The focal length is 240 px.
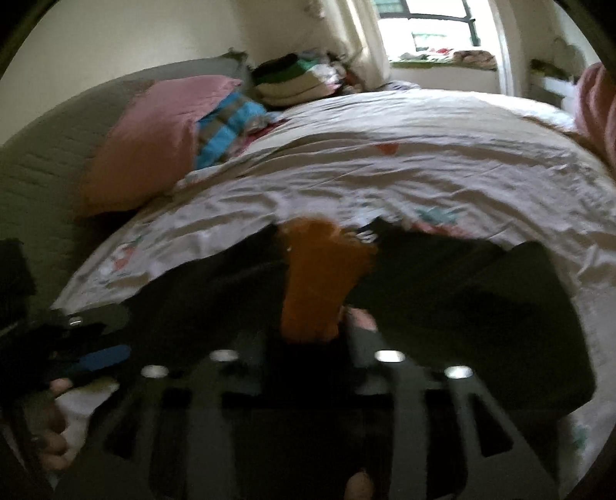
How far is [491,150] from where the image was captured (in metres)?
0.309

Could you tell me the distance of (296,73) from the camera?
1258 millimetres

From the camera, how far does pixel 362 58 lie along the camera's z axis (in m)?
1.647

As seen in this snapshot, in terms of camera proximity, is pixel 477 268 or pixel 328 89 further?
pixel 328 89

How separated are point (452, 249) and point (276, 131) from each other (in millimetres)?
856

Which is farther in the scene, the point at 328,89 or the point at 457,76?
the point at 457,76

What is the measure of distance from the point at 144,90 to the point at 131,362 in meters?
1.040

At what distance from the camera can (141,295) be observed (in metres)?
0.281

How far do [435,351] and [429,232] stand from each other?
0.139 metres

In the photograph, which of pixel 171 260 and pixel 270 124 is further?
pixel 270 124

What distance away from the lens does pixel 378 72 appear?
165.7 cm

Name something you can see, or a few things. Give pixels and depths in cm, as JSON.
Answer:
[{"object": "pink pillow", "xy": [154, 142], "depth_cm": 47.7}]

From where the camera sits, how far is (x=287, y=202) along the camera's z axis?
360 mm

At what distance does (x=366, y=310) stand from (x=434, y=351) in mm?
65

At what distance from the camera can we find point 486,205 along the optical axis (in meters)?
0.232

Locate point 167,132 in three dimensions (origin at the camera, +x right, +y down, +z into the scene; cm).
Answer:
(-36.4, -31.7, 48.3)

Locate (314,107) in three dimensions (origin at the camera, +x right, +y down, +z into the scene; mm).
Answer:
(45, -790, 1114)

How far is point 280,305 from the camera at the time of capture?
207 mm
